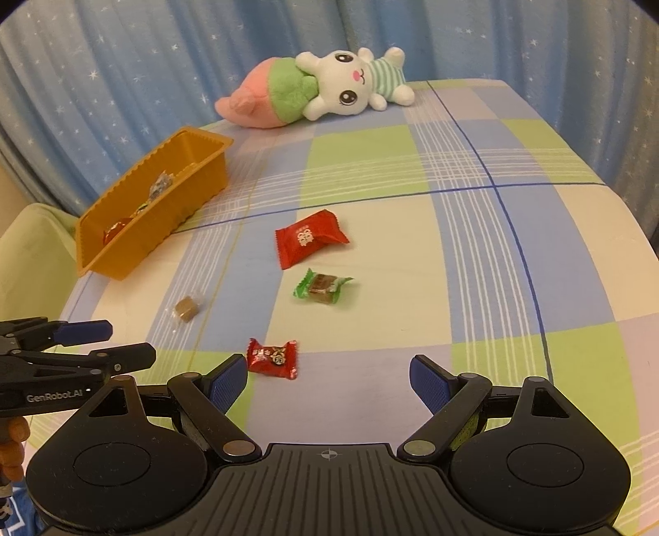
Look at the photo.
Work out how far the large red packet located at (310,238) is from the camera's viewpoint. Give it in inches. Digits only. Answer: 10.8
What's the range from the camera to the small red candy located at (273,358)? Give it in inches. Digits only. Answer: 8.6
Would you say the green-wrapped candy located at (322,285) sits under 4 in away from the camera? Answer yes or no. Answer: No
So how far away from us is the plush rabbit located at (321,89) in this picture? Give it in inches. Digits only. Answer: 17.0
